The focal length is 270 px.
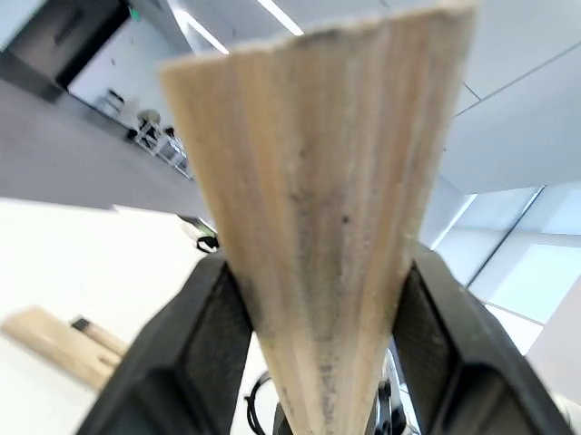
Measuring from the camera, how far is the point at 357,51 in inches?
1.67

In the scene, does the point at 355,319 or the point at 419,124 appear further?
the point at 355,319

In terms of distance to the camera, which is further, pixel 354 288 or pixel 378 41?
pixel 354 288

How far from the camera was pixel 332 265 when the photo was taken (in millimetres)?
61

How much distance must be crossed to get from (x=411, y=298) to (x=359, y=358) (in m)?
0.026

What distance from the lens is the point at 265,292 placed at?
2.70 inches

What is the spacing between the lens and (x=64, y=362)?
0.299m

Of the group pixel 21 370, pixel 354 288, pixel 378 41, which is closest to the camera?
pixel 378 41

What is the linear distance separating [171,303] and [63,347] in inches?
13.81

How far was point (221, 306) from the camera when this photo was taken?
65 millimetres

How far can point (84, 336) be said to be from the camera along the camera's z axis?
1.066ft

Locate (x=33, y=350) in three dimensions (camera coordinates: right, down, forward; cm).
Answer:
(-28.8, 12.7, 29.0)

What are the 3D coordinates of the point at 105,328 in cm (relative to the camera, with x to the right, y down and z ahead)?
(-27.9, 13.7, 39.0)

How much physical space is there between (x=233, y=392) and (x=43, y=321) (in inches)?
14.03

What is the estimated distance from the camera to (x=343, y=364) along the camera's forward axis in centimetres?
8.0

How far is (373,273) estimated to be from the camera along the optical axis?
0.063 m

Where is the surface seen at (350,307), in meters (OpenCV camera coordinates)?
(0.012, 0.019, 0.068)

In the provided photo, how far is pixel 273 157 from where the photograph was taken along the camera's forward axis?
52mm

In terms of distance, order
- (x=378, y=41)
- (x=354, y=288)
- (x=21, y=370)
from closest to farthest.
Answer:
1. (x=378, y=41)
2. (x=354, y=288)
3. (x=21, y=370)

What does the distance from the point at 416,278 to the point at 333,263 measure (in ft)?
0.071

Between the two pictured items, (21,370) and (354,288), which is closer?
(354,288)

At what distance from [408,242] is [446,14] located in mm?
41

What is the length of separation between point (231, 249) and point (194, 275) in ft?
0.040
